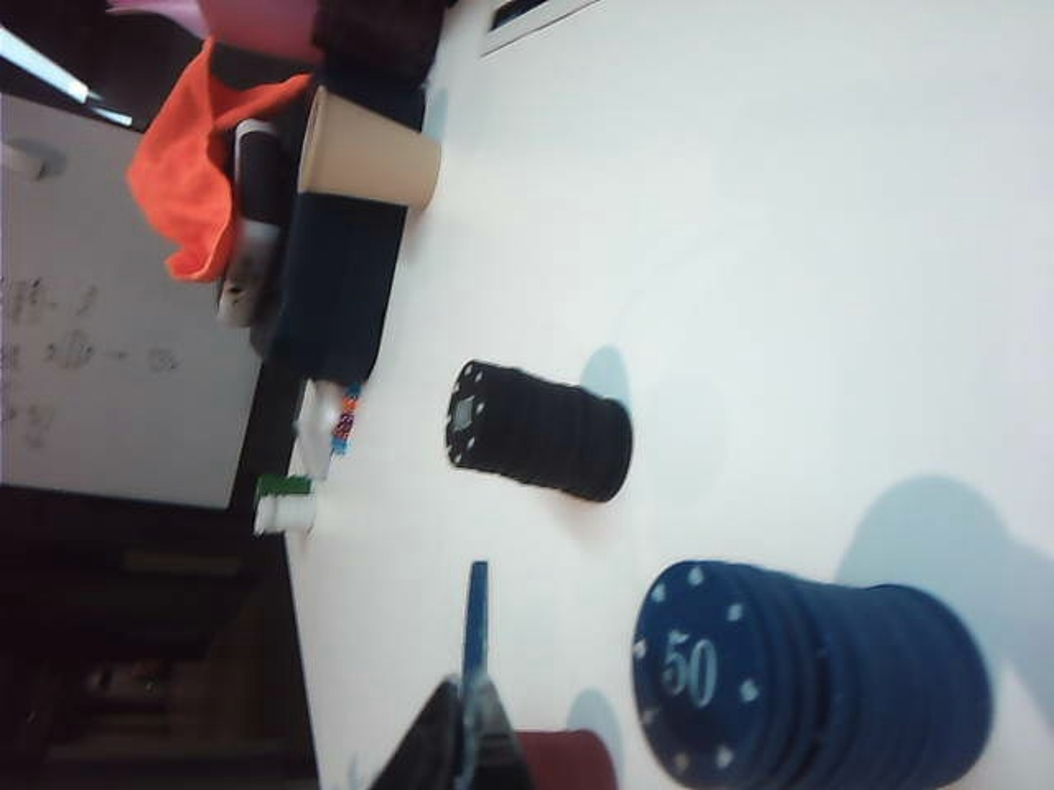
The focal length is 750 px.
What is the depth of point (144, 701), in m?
3.513
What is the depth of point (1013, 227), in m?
0.150
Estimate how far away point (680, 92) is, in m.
0.277
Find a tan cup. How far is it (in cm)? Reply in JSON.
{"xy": [359, 155], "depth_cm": 54.1}
